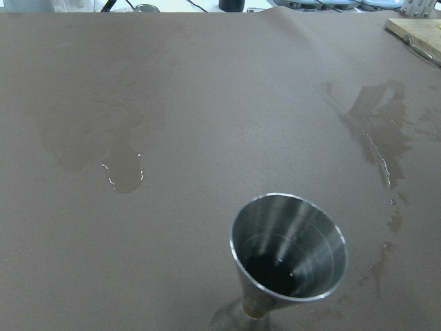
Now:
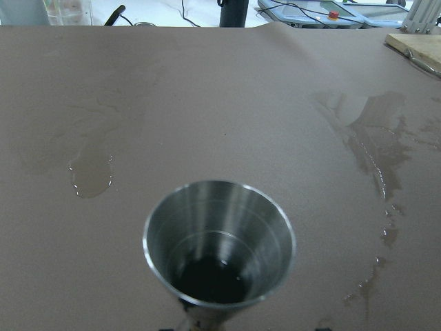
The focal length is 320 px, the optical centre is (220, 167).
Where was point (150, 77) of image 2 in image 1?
[164, 69]
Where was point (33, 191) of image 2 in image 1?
[73, 188]
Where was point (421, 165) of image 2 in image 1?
[421, 155]
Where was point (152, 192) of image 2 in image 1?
[182, 186]
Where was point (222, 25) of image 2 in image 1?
[221, 5]
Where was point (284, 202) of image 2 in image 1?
[301, 193]
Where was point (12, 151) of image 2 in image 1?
[45, 148]
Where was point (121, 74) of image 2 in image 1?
[136, 65]
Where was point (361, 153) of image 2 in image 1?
[367, 144]
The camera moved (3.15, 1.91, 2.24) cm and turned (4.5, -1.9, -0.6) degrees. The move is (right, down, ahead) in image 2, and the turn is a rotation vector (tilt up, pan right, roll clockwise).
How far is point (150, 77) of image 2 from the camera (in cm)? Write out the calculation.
In image 1: (164, 69)
Lens distortion: small
With the camera's turn undone = (164, 69) rotated by (-4.5, 1.9, 0.6) degrees = (177, 96)
Disparity in x = 177 − 150 = 27 px
Pixels from centre = 177 − 220 = -43 px
Depth = (focal length × move right − pixels from centre × move ahead) / disparity = (320 × 3.15 − (-43) × 2.24) / 27 = (1008 − (-96.32)) / 27 = 1104.32 / 27 = 40.9 cm
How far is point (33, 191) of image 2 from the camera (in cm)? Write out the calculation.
In image 1: (73, 188)
Lens distortion: small
With the camera's turn undone = (73, 188) rotated by (-4.5, 1.9, 0.6) degrees = (84, 211)
Disparity in x = 84 − 33 = 51 px
Pixels from centre = 84 − 220 = -136 px
Depth = (focal length × move right − pixels from centre × move ahead) / disparity = (320 × 3.15 − (-136) × 2.24) / 51 = (1008 − (-304.64)) / 51 = 1312.64 / 51 = 25.7 cm
